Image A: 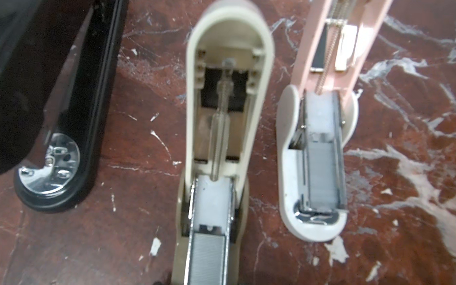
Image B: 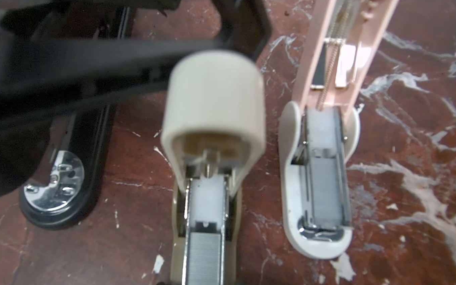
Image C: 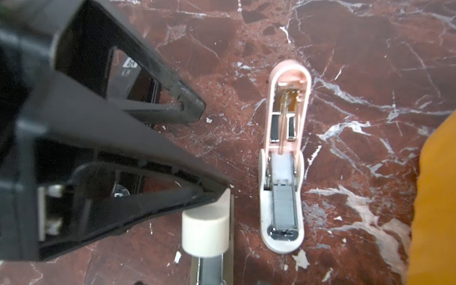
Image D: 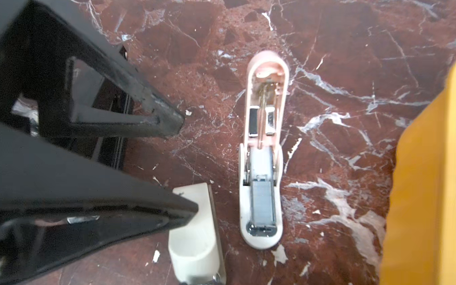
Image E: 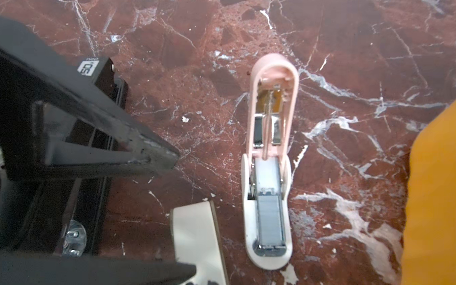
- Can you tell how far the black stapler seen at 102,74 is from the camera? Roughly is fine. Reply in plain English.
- Around 16 cm.
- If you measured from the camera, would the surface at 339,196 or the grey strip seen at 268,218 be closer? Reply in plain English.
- The closer one is the grey strip seen at 268,218.
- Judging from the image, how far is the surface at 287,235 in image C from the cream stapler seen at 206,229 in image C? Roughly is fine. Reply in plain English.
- Just about 8 cm.
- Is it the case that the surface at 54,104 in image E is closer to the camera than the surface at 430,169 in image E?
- Yes
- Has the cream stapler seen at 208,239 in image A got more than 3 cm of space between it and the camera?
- Yes
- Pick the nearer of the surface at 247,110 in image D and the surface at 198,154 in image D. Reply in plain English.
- It looks like the surface at 247,110 in image D is nearer.
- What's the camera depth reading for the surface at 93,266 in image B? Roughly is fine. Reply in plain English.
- Maybe 9 cm.
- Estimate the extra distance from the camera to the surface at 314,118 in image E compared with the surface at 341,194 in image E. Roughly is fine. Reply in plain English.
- Around 3 cm deeper.
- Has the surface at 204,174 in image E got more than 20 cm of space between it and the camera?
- No
